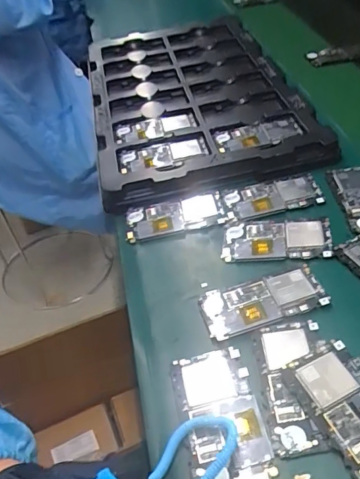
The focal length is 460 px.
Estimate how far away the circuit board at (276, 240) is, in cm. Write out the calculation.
Endpoints: (223, 242), (331, 238)
Physical size: about 12.7 cm
Size in the image = sqrt((331 - 223)^2 + (242 - 238)^2) = 108 px
Depth = focal length * physical size / size in the image = 460 * 12.7 / 108 = 54.1 cm
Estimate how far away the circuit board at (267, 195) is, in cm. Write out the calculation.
Endpoints: (224, 207), (319, 187)
Physical size: about 12.7 cm
Size in the image = sqrt((319 - 224)^2 + (207 - 187)^2) = 97 px
Depth = focal length * physical size / size in the image = 460 * 12.7 / 97 = 60.2 cm
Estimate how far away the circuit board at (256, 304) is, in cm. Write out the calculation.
Endpoints: (204, 322), (318, 283)
Physical size: about 12.4 cm
Size in the image = sqrt((318 - 204)^2 + (322 - 283)^2) = 120 px
Depth = focal length * physical size / size in the image = 460 * 12.4 / 120 = 47.5 cm
